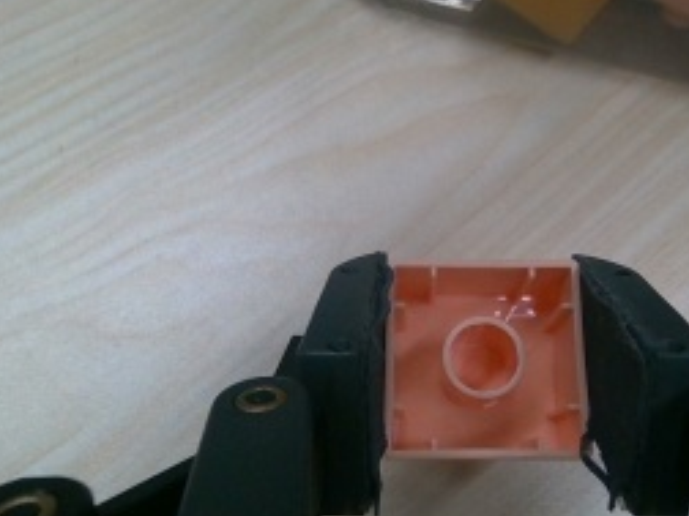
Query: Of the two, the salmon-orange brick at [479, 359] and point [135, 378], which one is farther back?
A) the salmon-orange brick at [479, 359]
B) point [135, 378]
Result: B
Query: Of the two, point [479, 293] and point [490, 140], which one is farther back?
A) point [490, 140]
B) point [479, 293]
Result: A
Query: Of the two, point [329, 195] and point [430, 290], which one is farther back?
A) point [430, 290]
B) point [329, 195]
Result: B
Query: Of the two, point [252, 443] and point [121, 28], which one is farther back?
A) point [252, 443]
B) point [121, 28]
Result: B
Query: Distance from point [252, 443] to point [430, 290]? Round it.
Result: 2 inches
